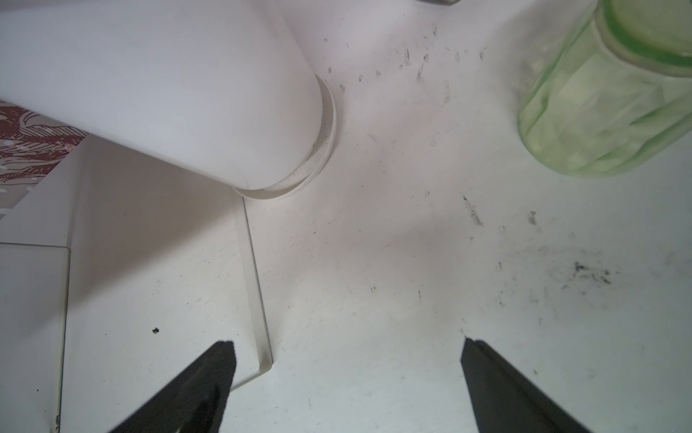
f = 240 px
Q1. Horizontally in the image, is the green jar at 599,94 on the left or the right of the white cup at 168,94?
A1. right

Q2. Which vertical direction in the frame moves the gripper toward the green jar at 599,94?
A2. up

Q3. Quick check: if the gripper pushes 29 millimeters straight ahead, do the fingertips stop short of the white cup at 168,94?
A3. yes

